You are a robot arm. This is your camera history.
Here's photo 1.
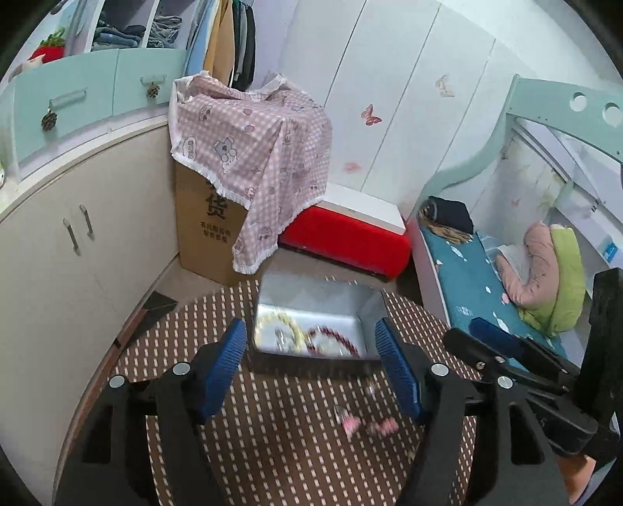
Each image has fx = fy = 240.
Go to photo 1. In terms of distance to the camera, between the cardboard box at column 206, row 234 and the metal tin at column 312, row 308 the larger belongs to the cardboard box.
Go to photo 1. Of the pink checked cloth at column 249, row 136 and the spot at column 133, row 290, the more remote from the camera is the spot at column 133, row 290.
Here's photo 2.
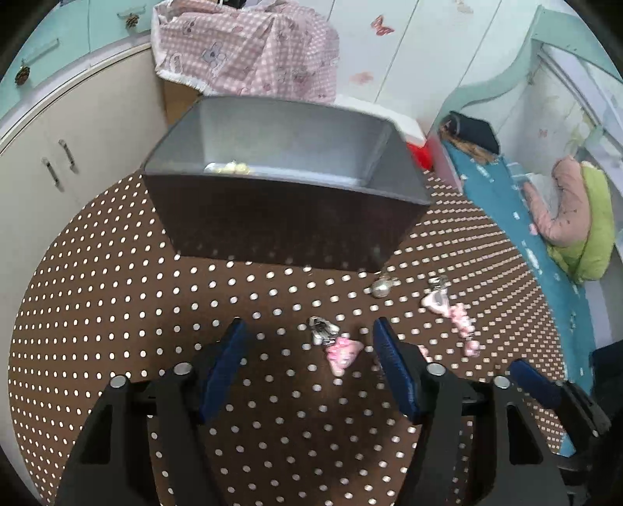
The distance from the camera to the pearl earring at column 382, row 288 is 14.6 centimeters.
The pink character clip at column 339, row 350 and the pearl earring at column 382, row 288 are 4.8 centimeters apart.
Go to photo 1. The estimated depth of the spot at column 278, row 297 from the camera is 28.5 centimeters.
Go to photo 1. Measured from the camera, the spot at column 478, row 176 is 125.4 centimeters away.
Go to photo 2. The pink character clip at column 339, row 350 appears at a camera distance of 12.5 centimeters.
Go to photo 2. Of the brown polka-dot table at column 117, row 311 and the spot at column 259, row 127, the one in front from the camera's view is the brown polka-dot table at column 117, row 311.
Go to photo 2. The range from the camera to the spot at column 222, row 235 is 12.4 centimeters.
